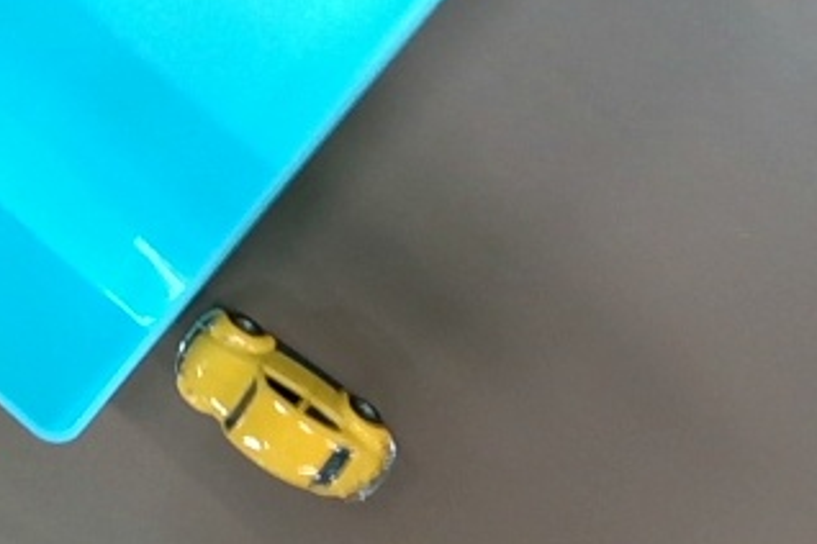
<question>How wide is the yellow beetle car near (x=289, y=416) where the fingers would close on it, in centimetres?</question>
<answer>approx. 4.8 centimetres</answer>
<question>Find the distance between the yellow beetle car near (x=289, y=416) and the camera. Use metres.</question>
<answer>approx. 0.441 metres</answer>
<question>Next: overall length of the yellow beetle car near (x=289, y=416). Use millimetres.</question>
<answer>approx. 113 millimetres</answer>
